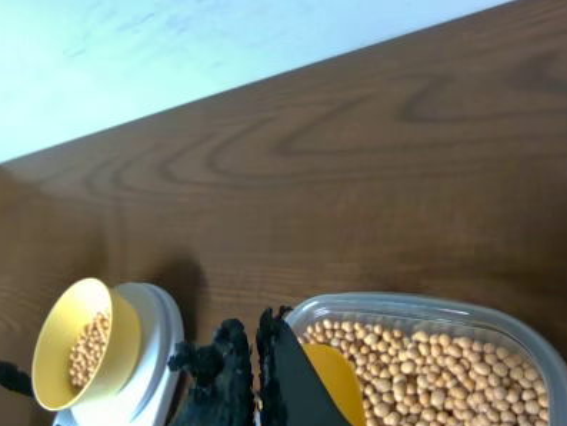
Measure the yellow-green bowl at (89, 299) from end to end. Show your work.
True size ≈ 11.7 cm
Edges: (57, 409), (115, 293)
Apparent size = sqrt((115 - 57)^2 + (409 - 293)^2) = 130 px
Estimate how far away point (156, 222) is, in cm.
57.7
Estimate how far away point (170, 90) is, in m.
0.641
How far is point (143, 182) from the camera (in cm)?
63.8
